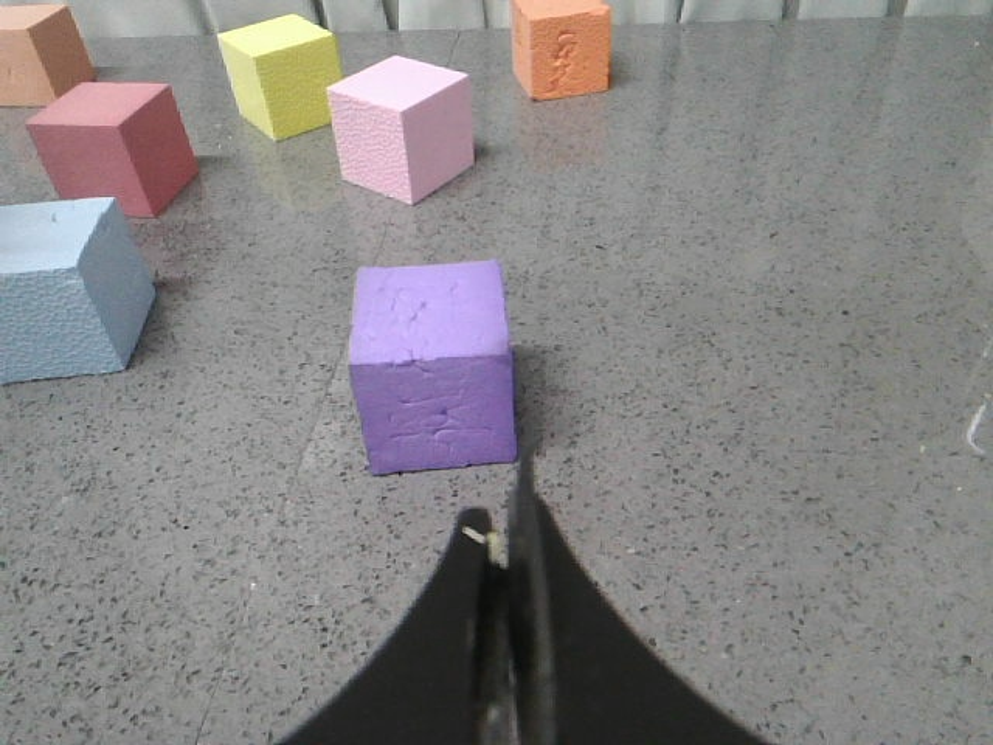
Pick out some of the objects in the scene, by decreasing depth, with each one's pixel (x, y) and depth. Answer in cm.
- orange cube: [44, 55], 59.0 cm
- orange cube: [560, 48], 54.6 cm
- yellow cube: [280, 70], 51.6 cm
- pink cube: [126, 142], 43.9 cm
- pink cube: [402, 126], 43.1 cm
- light blue cube: [76, 289], 33.2 cm
- purple cube: [430, 356], 26.9 cm

